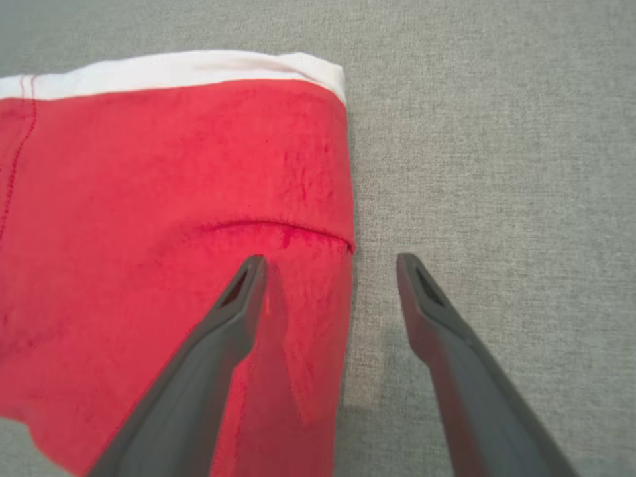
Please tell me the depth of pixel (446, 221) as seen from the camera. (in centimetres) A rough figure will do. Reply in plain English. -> Looking through the camera, pixel (446, 221) is about 14cm away.
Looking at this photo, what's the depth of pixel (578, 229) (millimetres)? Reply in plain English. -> The estimated depth of pixel (578, 229) from the camera is 132mm.
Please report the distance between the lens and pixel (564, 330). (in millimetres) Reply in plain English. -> Along the camera's viewing axis, pixel (564, 330) is 124mm out.
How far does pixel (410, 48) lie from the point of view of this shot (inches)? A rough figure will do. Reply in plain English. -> Pixel (410, 48) lies at roughly 7in from the camera.
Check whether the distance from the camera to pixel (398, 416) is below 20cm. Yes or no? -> yes
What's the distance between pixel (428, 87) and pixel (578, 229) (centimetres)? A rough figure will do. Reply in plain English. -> The actual distance between pixel (428, 87) and pixel (578, 229) is close to 9cm.
